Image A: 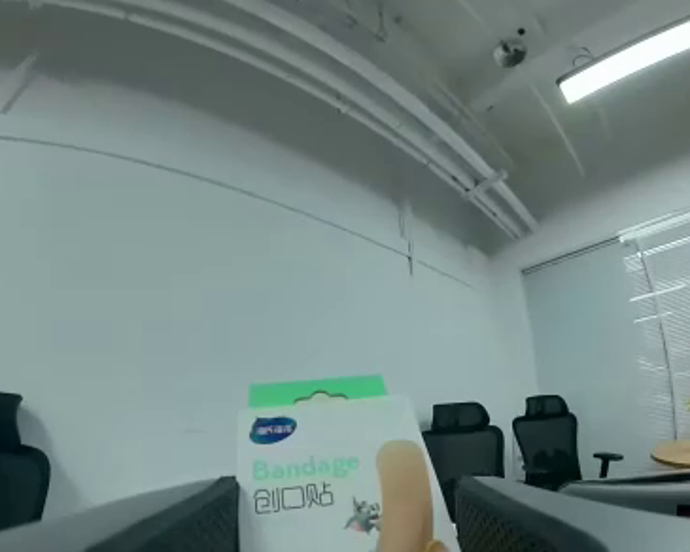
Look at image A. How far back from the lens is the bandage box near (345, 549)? 60 mm
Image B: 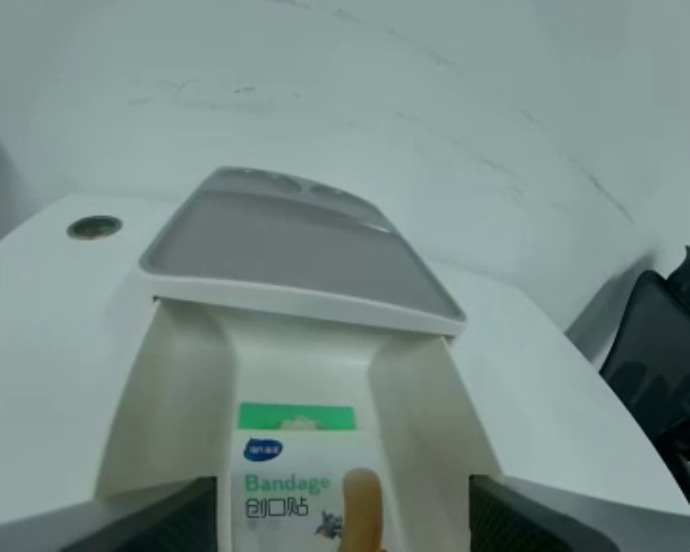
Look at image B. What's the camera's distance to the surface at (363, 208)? 335 mm
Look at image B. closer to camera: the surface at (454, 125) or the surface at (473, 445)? The surface at (473, 445)
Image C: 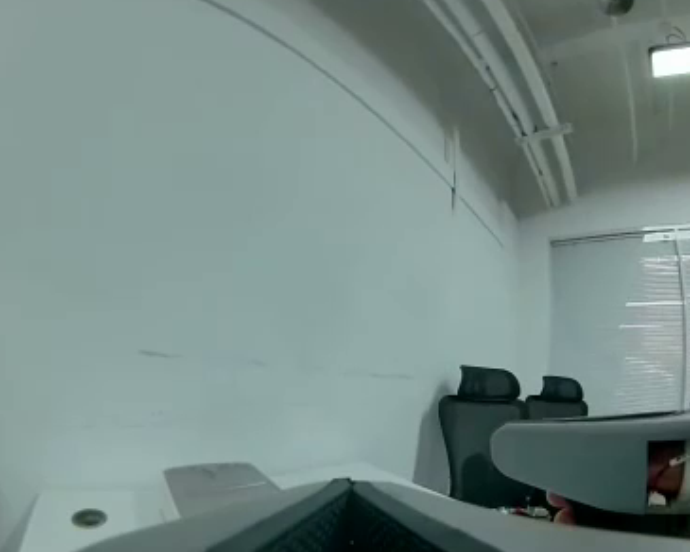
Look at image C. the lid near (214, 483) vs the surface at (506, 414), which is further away The surface at (506, 414)
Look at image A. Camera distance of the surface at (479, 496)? 60 mm
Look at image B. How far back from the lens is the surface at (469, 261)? 592 mm
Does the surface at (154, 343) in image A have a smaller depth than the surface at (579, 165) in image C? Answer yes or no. Yes
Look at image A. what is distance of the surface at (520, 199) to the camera 2872 mm
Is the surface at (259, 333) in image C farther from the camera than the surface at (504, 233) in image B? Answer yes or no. Yes
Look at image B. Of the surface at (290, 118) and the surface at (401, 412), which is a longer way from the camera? The surface at (290, 118)
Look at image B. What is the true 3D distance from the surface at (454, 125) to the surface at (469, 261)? 277 mm
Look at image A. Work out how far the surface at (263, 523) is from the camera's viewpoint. 66 mm
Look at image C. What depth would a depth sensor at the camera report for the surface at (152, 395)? 518 mm
